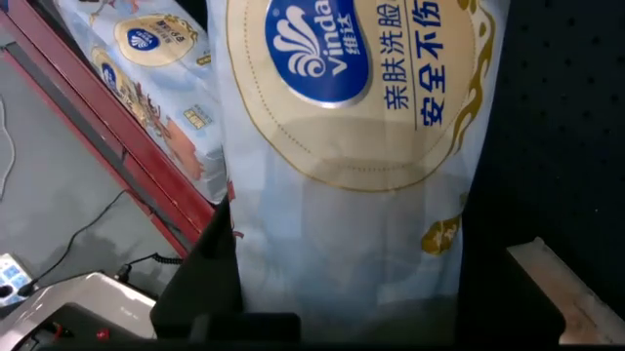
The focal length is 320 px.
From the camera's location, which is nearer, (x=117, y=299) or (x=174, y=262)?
(x=117, y=299)

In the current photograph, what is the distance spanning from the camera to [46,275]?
1.050 meters

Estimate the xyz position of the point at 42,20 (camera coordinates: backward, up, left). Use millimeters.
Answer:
(-342, 168, 291)

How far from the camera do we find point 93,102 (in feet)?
1.101

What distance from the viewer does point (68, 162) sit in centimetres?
119.8

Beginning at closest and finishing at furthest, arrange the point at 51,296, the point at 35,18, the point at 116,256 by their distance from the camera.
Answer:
1. the point at 35,18
2. the point at 51,296
3. the point at 116,256

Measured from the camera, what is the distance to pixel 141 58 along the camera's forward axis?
0.240m

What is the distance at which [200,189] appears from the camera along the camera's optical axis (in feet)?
0.901

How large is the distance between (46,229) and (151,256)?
14.66 inches

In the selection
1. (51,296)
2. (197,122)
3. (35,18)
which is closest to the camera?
(197,122)

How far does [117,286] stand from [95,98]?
73.7 centimetres

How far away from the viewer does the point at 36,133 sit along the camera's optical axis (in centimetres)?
118.4

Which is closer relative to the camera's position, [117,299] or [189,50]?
[189,50]

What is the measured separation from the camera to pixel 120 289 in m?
0.874

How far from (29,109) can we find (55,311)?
0.808m

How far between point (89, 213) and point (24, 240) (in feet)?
0.674

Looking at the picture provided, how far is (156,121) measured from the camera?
0.244 metres

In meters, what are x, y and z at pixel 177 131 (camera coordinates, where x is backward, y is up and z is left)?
(-0.227, 0.032, 0.096)

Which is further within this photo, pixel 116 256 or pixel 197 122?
pixel 116 256

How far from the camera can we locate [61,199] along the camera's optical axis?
1.147 m

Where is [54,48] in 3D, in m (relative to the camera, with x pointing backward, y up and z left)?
(-0.340, 0.137, 0.278)

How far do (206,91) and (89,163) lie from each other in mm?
1240

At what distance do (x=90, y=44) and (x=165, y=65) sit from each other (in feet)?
0.251
